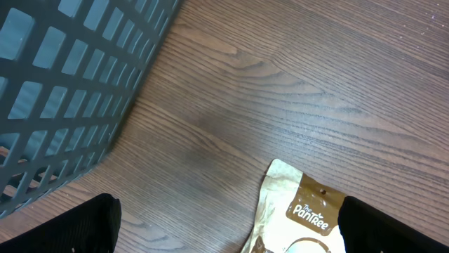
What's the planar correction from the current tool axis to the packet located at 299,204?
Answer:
right by 10.0 cm, down by 15.5 cm
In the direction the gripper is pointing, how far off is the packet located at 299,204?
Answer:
15.8 cm
